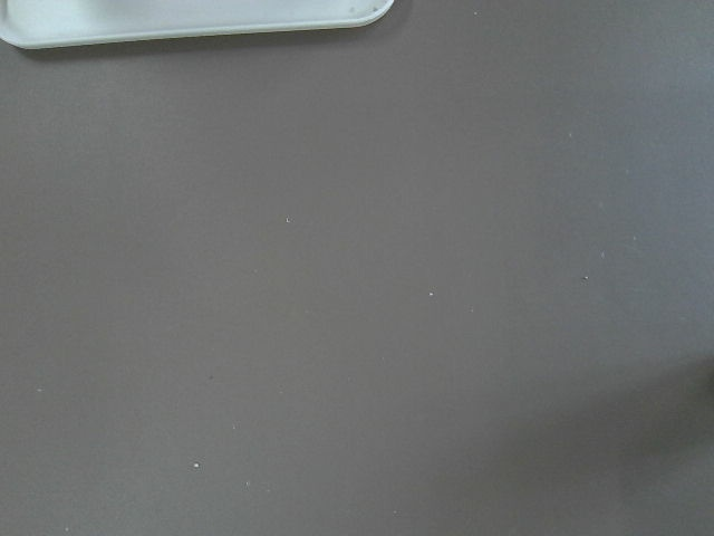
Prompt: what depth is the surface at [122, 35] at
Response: Approx. 38.1 cm.

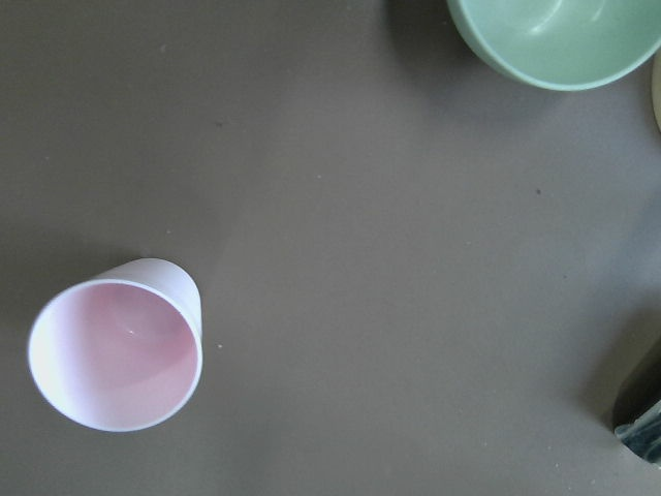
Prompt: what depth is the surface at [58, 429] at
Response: Approx. 31.4 cm.

